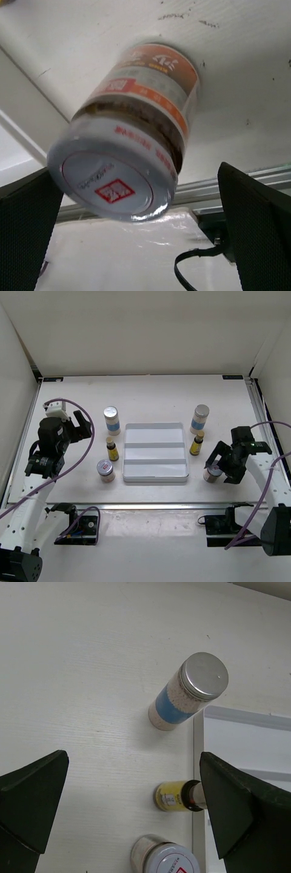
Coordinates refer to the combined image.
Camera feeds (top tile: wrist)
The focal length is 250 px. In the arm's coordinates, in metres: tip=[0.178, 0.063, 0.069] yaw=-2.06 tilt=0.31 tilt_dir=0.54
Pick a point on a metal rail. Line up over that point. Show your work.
Metal rail: pixel (282, 181)
Spot straight below the gripper: (142, 167)
Error right in the image ≈ 0.105 m
Error up in the image ≈ -0.061 m
Image right, in the arm's axes = (cos(yaw), sin(yaw)) = (cos(-2.06), sin(-2.06)) = (-0.470, -0.883)
Image up, in the arm's axes = (-sin(yaw), cos(yaw)) = (0.883, -0.470)
Move = error right × image right + error up × image up = 0.105 × (-0.470, -0.883) + (-0.061) × (0.883, -0.470) = (-0.103, -0.064) m
New position = tip + move = (0.178, 0.063) + (-0.103, -0.064) = (0.075, -0.001) m
Length of the move = √((-0.103)² + (-0.064)²) = 0.121 m
Lined up before the move (within 0.02 m)? 0.121 ≥ 0.02, so no
